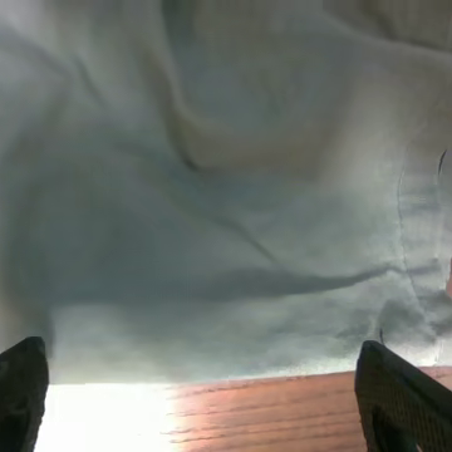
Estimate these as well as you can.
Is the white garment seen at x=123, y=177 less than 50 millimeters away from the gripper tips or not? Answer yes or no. No.
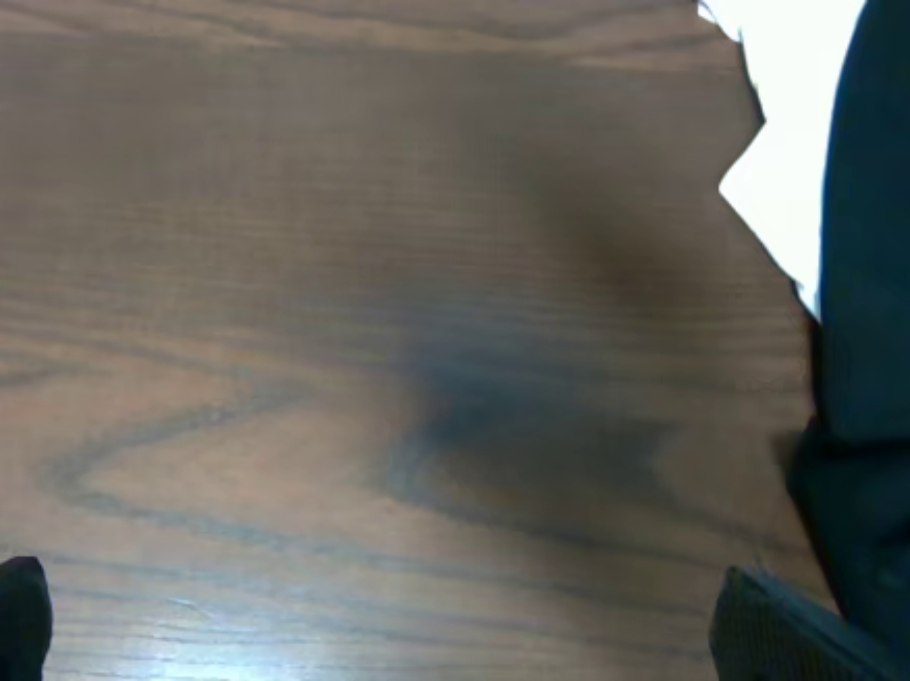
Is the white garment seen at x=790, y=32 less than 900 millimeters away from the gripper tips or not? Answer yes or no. Yes.
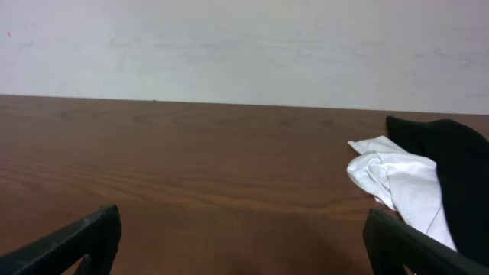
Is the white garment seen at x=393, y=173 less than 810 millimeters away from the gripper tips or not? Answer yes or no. Yes.
